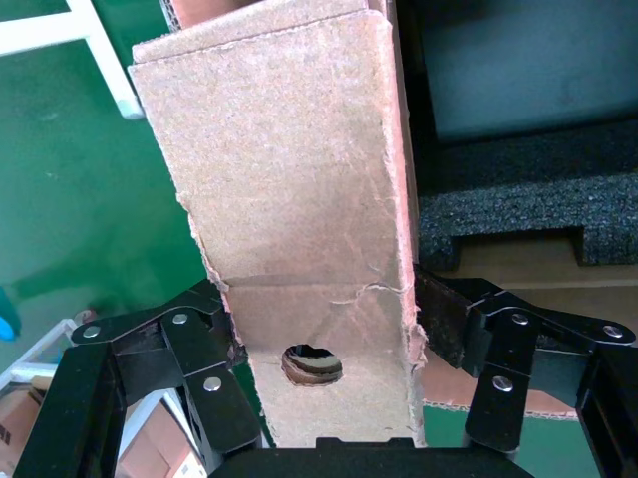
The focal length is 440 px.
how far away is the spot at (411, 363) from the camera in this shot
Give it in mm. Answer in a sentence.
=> From where the picture was taken, the spot at (411, 363) is about 129 millimeters away.
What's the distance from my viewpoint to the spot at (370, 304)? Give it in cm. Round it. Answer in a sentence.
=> The spot at (370, 304) lies at roughly 12 centimeters from the camera.
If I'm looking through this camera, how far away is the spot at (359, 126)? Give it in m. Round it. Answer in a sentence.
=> The estimated depth of the spot at (359, 126) from the camera is 0.10 meters.
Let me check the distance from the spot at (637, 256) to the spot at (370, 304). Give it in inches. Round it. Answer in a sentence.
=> Measured in 3D, the distance from the spot at (637, 256) to the spot at (370, 304) is 11 inches.
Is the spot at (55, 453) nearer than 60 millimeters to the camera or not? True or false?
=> false
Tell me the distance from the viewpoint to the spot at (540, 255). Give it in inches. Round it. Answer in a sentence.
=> Relative to the camera, the spot at (540, 255) sits at a depth of 13 inches.
